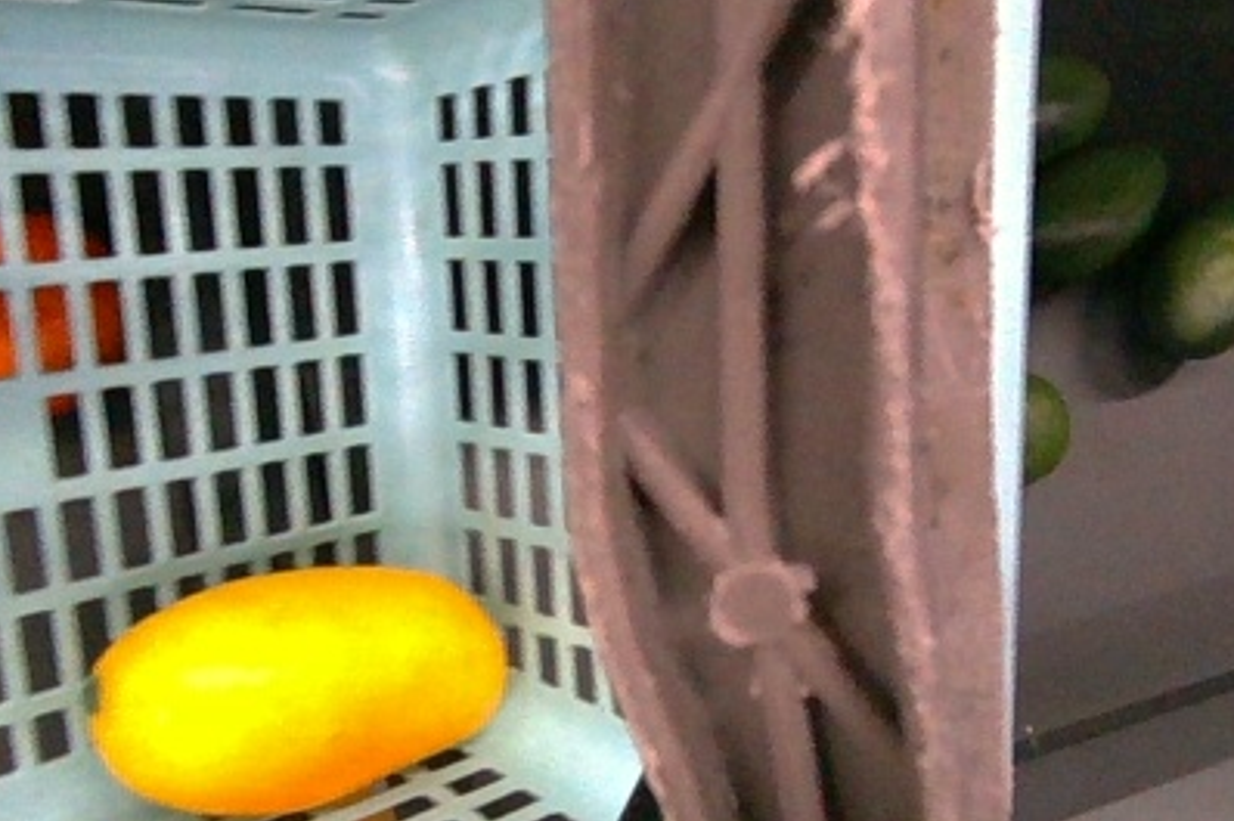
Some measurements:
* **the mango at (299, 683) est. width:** 5.8 centimetres
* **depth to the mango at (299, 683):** 29.5 centimetres
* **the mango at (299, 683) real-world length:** 10.3 centimetres
